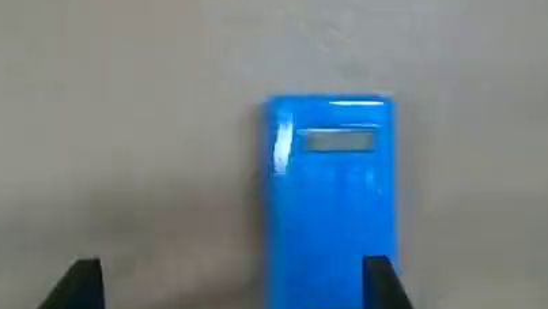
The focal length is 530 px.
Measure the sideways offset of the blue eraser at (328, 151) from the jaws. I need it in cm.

About 3.5 centimeters to the right.

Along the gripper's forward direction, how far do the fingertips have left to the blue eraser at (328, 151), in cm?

Around 7.4 centimeters to go.

